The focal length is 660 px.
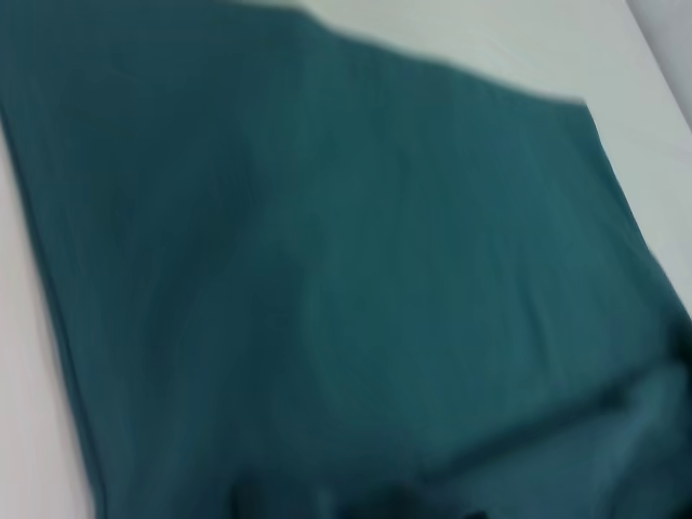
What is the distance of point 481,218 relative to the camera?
0.43 m

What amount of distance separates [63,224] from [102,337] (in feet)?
0.14

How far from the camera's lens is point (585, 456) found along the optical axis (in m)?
0.39

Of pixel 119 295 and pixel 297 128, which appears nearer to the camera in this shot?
pixel 119 295

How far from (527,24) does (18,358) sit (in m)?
0.59

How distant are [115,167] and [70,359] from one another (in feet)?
0.26

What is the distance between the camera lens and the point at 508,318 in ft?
1.32

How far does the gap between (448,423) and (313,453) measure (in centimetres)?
9.0

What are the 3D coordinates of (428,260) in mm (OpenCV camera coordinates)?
(52, -2, 378)

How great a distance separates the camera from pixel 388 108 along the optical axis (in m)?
0.42

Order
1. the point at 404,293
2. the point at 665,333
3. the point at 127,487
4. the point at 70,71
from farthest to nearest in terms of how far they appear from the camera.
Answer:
1. the point at 665,333
2. the point at 404,293
3. the point at 70,71
4. the point at 127,487

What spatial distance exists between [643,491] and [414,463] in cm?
20.4

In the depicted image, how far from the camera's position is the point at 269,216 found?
0.31 meters

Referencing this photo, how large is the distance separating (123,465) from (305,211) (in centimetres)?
15.4

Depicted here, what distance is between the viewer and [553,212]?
19.82 inches

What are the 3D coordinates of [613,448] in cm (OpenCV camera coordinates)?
(17.1, 11.5, 41.4)

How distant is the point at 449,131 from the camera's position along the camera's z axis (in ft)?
1.49

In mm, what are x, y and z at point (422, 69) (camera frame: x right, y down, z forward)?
(59, -138, 468)

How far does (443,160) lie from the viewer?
0.43 m

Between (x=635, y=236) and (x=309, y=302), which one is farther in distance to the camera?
(x=635, y=236)

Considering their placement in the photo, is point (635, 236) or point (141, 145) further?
point (635, 236)

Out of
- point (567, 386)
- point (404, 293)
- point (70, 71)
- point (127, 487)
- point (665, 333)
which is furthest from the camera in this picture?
point (665, 333)

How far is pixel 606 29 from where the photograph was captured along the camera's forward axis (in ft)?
2.71
